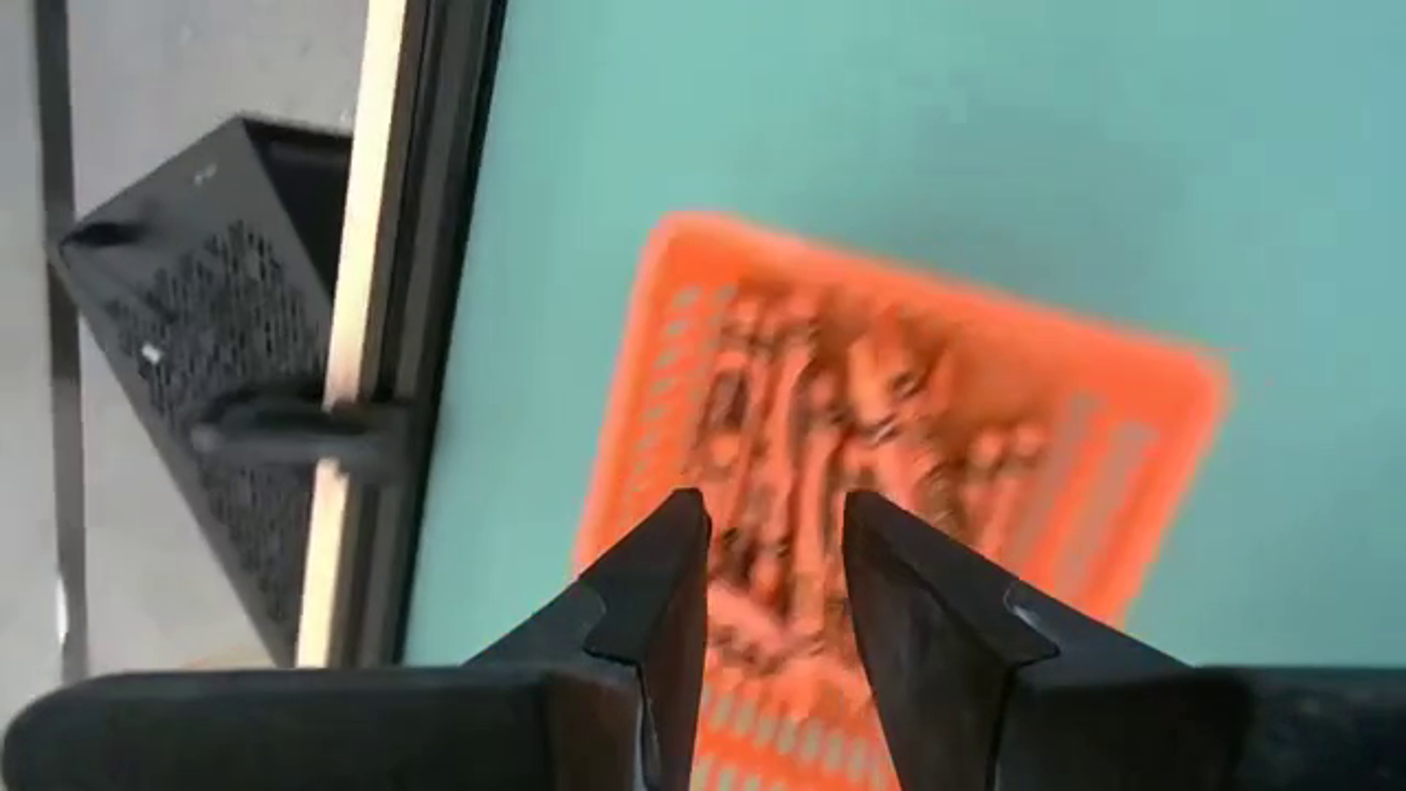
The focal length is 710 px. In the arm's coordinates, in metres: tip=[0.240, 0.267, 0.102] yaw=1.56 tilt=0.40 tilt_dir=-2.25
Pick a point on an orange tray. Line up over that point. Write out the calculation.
Orange tray: at (923, 440)
Going straight down, the gripper lands at: (848, 443)
Error right in the image ≈ 0.019 m
Error up in the image ≈ 0.000 m
Image right, in the arm's axes = (cos(yaw), sin(yaw)) = (cos(1.56), sin(1.56)) = (0.011, 1.000)
Image up, in the arm's axes = (-sin(yaw), cos(yaw)) = (-1.000, 0.011)
Move = error right × image right + error up × image up = 0.019 × (0.011, 1.000) + 0.000 × (-1.000, 0.011) = (0.000, 0.019) m
New position = tip + move = (0.240, 0.267) + (0.000, 0.019) = (0.240, 0.286) m
Length of the move = √(0.000² + 0.019²) = 0.019 m
Lined up before the move (within 0.02 m)? 0.019 < 0.02, so yes
